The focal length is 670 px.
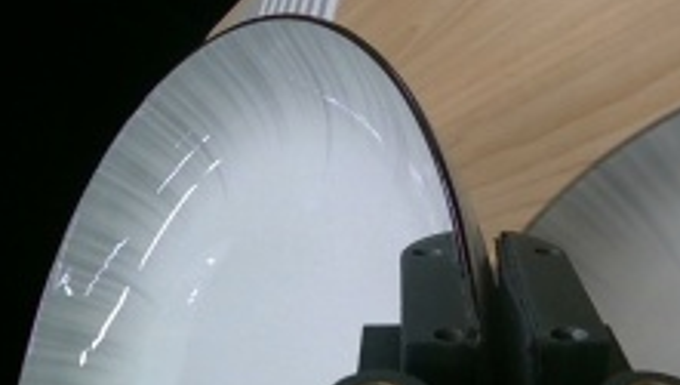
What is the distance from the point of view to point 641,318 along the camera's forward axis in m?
0.162

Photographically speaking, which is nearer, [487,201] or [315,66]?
[315,66]

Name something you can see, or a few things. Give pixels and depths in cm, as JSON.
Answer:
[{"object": "plate", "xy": [238, 284], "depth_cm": 19.2}]

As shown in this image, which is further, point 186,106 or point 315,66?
point 186,106

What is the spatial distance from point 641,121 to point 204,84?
0.436 feet

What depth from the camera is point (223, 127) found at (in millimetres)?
199

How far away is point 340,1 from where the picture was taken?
0.481 m

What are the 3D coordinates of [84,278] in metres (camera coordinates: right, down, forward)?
(-0.080, 0.028, 0.220)

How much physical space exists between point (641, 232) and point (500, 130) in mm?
109

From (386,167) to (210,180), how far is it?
0.069 m

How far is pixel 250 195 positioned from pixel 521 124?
115 millimetres

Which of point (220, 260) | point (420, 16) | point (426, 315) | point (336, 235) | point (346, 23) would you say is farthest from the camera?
point (346, 23)

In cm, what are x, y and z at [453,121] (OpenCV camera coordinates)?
(5.1, -3.1, 29.7)

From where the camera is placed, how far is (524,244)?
0.097m

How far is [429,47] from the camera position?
13.52 inches

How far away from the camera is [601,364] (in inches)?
2.73

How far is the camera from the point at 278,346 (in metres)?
0.175

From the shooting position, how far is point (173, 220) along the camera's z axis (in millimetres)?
210
